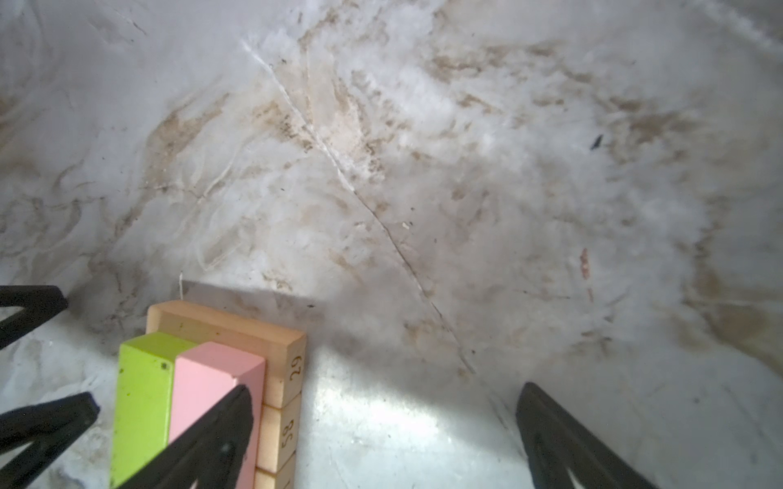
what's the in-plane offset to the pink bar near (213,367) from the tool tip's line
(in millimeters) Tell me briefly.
Roughly 61 mm to the left and 5 mm up.
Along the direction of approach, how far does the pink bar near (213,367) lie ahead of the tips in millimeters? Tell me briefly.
8 mm.
